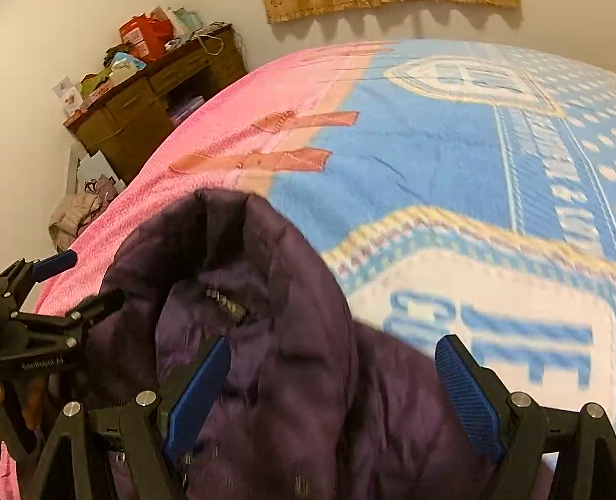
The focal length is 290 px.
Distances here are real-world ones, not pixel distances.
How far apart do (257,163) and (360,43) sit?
0.672 meters

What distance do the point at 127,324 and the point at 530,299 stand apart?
0.970 ft

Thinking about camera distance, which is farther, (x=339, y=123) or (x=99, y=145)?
(x=99, y=145)

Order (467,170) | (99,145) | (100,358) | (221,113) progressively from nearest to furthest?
(100,358) < (467,170) < (221,113) < (99,145)

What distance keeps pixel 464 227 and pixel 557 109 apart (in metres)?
0.345

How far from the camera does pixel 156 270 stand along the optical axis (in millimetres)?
211

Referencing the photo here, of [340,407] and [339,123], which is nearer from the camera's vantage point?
[340,407]

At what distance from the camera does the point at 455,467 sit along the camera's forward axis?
10.1 centimetres

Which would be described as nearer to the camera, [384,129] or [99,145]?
[384,129]

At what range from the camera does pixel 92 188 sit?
4.287 feet

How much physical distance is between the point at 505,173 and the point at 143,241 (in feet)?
1.106

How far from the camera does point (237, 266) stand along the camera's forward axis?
0.219 metres

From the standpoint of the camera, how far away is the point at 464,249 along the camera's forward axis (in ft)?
0.661

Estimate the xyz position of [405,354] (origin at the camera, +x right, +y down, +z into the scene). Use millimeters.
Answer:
(55, 59, 152)

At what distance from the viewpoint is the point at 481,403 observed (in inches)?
2.48

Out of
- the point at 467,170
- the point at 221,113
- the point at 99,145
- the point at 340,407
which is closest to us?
the point at 340,407

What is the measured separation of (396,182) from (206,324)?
0.211m

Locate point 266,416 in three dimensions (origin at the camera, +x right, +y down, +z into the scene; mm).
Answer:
(-21, 79, 123)

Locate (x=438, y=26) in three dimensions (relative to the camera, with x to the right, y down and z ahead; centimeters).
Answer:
(65.2, -118.6, 109.0)

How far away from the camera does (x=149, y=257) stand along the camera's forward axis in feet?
0.682

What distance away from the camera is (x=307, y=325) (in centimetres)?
13.0

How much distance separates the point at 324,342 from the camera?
0.124m

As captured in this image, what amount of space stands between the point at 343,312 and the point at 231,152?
34.5 cm
